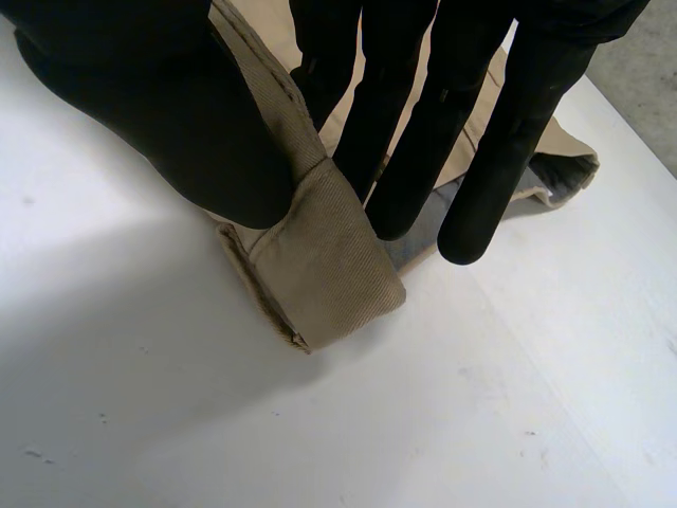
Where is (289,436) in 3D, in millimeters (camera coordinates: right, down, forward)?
(-15, 63, 141)

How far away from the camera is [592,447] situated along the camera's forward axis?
0.698 feet

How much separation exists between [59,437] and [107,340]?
0.095ft

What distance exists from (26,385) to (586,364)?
270 millimetres

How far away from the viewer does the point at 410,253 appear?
217mm

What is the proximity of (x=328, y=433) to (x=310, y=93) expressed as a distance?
0.117m

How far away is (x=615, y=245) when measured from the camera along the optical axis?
35.1 cm

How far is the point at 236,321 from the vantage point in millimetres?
153

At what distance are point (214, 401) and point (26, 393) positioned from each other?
51 mm

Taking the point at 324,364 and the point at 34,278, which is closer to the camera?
the point at 34,278

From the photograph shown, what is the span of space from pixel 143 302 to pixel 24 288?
0.110 ft

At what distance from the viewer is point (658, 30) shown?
554 millimetres

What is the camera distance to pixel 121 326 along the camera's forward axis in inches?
5.24

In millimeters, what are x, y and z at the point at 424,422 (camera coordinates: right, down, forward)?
(37, 70, 170)

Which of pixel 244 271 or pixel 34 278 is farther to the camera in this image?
pixel 244 271

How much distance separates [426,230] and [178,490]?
170mm

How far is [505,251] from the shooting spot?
0.262 metres

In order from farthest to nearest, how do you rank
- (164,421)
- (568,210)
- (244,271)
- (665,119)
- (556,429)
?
(665,119) → (568,210) → (556,429) → (244,271) → (164,421)

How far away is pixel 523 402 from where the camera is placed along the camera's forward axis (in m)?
0.203

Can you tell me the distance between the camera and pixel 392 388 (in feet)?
0.559

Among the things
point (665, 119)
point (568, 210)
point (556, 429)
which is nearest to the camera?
point (556, 429)

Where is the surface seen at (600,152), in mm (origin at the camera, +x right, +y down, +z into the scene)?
(294, -108, 457)

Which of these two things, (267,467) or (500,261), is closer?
(267,467)
